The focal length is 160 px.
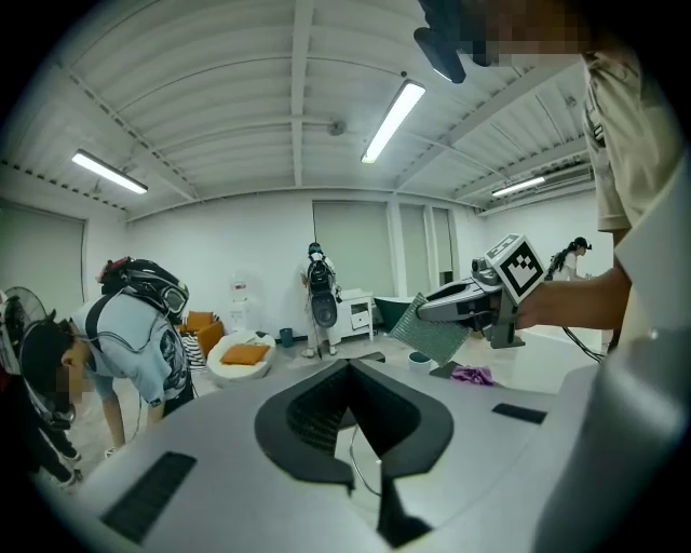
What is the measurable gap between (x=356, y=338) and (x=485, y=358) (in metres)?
1.987

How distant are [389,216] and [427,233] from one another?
41.02 inches

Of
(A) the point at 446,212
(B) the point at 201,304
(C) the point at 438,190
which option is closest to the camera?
(B) the point at 201,304

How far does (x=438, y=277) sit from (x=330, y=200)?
294.7 cm

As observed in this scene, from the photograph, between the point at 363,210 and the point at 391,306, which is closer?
the point at 391,306

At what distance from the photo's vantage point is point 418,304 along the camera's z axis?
0.839ft

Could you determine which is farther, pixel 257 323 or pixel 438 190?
pixel 438 190

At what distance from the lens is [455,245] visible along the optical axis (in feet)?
12.001

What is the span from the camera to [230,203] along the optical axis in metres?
2.479

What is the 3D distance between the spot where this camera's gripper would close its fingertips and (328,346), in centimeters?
261.7

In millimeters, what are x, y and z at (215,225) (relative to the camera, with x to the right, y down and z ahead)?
(-2310, -958, 2421)

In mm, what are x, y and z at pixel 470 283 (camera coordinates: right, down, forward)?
(212, 9, 232)

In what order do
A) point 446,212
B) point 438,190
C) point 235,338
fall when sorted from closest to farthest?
1. point 235,338
2. point 438,190
3. point 446,212

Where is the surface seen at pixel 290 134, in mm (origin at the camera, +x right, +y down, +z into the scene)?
(-651, -1788, 1581)

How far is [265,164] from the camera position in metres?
2.084

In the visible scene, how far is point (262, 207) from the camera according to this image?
263.9 centimetres

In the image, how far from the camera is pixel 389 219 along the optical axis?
10.781ft

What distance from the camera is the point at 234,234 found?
8.284 feet

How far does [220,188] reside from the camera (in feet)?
7.426

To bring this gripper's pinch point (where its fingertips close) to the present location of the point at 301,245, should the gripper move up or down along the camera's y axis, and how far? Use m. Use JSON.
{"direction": "up", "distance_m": 0.635}

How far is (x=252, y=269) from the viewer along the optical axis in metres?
2.612

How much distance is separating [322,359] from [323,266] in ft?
4.283

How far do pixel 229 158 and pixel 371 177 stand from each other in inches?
95.57

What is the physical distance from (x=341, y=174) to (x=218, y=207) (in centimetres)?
233.9

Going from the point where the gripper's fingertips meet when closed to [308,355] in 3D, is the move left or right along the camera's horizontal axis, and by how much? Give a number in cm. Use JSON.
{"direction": "left", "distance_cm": 52.6}

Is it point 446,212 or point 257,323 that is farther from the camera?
point 446,212

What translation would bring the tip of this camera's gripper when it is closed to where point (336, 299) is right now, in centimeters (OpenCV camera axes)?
(-11.1, 26.2, 223.1)
